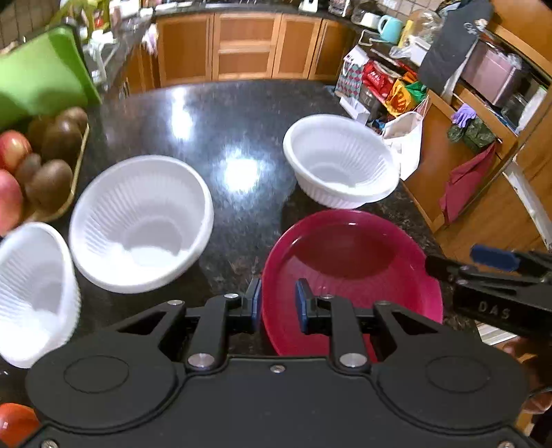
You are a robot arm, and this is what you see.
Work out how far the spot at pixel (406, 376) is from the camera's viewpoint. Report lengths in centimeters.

4.9

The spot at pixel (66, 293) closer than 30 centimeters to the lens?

Yep

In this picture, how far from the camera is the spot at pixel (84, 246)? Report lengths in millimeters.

174

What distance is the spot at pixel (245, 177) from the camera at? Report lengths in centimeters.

31.3

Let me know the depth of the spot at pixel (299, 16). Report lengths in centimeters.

184.7

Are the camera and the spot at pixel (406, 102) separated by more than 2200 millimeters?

Nope

